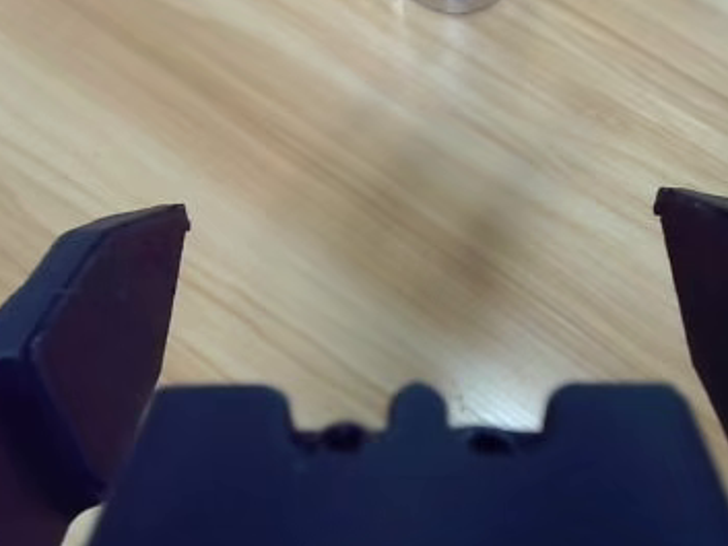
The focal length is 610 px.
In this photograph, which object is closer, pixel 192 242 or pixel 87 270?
pixel 87 270

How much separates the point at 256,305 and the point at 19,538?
0.236 metres

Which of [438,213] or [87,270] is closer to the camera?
[87,270]

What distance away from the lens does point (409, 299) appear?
12.03 inches

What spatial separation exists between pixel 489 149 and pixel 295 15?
0.422ft

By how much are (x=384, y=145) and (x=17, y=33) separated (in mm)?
212

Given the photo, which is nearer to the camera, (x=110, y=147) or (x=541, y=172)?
(x=541, y=172)

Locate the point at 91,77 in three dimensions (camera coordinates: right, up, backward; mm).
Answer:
(-146, 106, -337)

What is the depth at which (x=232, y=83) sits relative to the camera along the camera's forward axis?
1.078 ft

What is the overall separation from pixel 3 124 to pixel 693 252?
35.3 cm

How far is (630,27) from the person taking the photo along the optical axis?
30.9cm

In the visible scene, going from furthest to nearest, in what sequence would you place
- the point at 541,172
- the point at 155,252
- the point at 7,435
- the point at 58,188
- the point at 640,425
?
the point at 58,188 > the point at 541,172 > the point at 155,252 > the point at 7,435 > the point at 640,425

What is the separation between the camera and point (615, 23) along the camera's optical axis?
310 mm

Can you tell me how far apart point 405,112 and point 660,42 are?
0.462 feet

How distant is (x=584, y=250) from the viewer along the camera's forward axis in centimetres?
29.9

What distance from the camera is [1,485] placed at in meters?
0.076

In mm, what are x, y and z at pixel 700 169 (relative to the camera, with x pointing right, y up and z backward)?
(171, 52, -297)

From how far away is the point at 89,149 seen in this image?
332 mm

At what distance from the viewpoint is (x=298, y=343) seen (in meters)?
0.309

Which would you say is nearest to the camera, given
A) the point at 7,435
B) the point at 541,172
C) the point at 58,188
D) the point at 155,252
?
the point at 7,435

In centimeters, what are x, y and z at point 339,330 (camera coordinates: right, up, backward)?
(-1.2, -2.8, -30.7)

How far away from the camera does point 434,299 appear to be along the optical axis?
0.304m

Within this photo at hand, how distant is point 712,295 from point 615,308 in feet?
0.693
